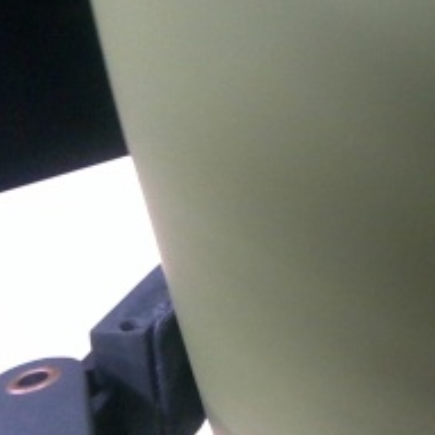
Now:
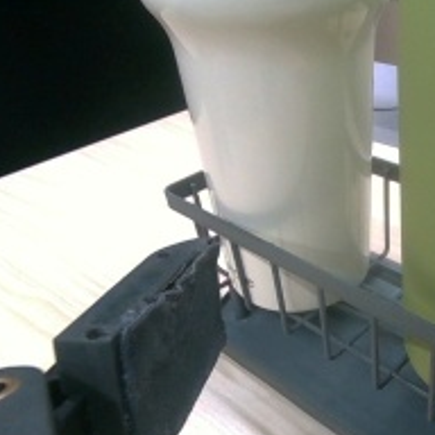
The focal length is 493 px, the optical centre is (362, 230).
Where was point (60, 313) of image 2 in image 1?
[92, 320]
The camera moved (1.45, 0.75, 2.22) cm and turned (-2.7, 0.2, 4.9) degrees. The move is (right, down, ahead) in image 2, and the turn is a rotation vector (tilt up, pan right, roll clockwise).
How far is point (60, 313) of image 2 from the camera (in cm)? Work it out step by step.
Match in image 1: (92, 320)
Lens distortion: small
Corrected for the turn = (92, 320) rotated by (2.7, -0.2, -4.9) degrees = (100, 319)
Parallax in x = 100 - 60 = 40 px
Pixels from centre = 100 - 362 = -262 px
Depth = (focal length · move right - pixels from centre · move ahead) / parallax = (493 · 1.45 - (-262) · 2.22) / 40 = (714.85 - (-581.64)) / 40 = 1296.49 / 40 = 32.4 cm
